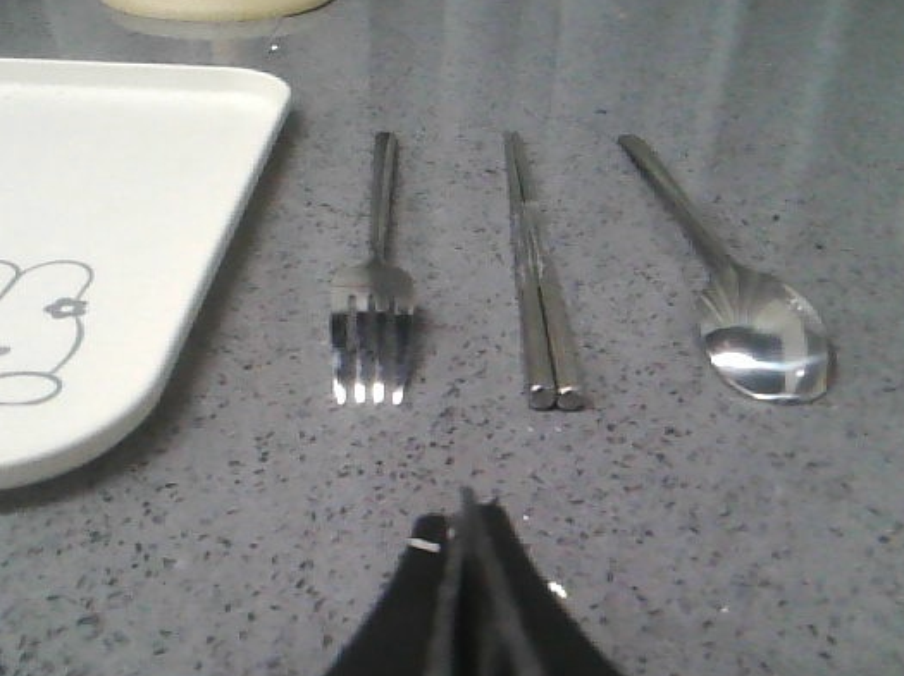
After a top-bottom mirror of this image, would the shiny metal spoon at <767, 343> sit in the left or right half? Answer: right
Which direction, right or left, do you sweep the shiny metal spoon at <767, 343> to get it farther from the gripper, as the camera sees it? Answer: right
